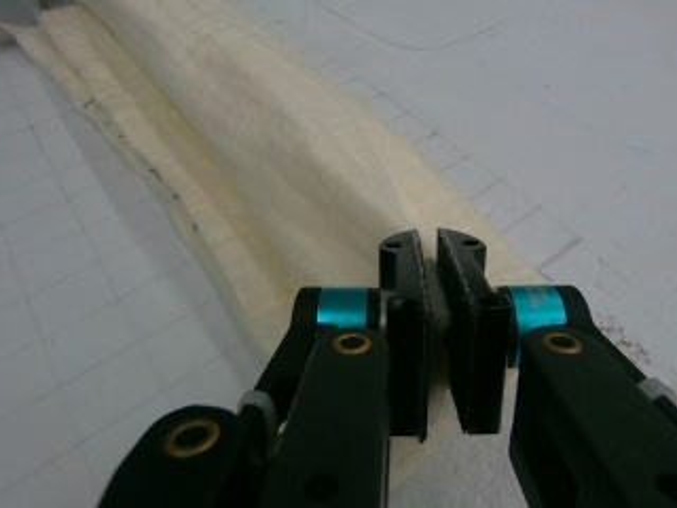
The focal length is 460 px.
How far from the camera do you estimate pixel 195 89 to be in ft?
0.583

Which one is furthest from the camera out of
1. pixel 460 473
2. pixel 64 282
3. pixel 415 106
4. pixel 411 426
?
pixel 415 106

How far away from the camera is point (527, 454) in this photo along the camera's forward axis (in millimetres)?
69

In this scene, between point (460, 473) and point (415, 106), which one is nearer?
point (460, 473)

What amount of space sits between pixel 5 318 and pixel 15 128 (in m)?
0.109

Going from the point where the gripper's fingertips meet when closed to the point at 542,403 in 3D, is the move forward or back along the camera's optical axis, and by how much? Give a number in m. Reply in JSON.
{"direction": "back", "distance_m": 0.050}

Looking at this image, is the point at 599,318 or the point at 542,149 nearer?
the point at 599,318

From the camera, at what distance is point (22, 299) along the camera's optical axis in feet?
0.530

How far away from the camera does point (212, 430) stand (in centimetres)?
5.7

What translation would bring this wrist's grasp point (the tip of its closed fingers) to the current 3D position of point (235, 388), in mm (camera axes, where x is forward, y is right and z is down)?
(25, -48, 32)

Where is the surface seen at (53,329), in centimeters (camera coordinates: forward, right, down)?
(15.3, -8.9, 2.4)

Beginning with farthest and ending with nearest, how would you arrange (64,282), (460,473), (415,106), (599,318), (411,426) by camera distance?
(415,106) > (64,282) > (599,318) > (460,473) > (411,426)

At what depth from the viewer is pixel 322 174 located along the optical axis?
121 mm

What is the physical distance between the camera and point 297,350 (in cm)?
7.7

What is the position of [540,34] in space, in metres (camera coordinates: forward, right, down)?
(0.256, 0.118, -0.128)

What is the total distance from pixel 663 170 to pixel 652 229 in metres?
0.038

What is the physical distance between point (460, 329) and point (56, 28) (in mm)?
286

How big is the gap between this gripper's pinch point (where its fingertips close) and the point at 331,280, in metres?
0.026

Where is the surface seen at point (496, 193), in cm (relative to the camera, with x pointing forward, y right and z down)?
(17.9, 6.3, -2.4)

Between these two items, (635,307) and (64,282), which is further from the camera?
(64,282)

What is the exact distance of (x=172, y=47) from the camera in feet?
0.625

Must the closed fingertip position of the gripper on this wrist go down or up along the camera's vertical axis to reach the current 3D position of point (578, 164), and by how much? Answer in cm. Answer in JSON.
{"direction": "up", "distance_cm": 4.5}

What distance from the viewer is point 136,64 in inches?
9.01

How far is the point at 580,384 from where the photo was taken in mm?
58

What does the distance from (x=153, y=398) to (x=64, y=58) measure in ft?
0.661

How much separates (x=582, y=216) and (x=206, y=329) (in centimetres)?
14.2

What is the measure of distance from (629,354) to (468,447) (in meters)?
0.059
